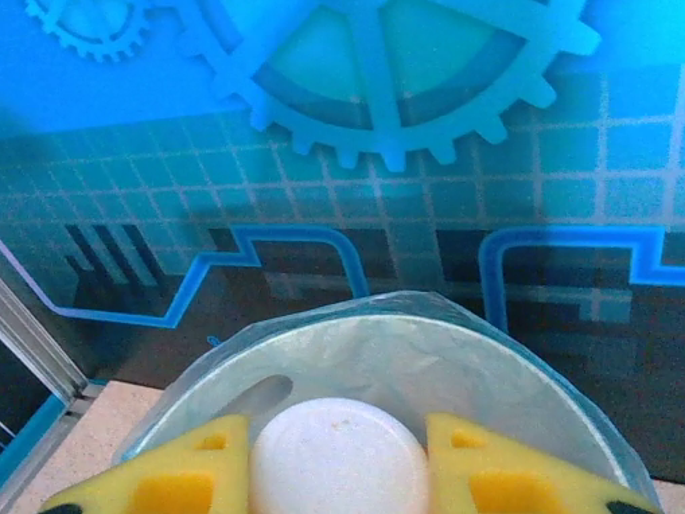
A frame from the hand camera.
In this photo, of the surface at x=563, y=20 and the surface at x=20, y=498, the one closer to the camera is the surface at x=563, y=20.
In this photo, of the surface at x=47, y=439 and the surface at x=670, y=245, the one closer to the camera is the surface at x=670, y=245.
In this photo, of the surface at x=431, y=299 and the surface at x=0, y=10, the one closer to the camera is the surface at x=431, y=299.
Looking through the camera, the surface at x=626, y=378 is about 43.0 cm away.
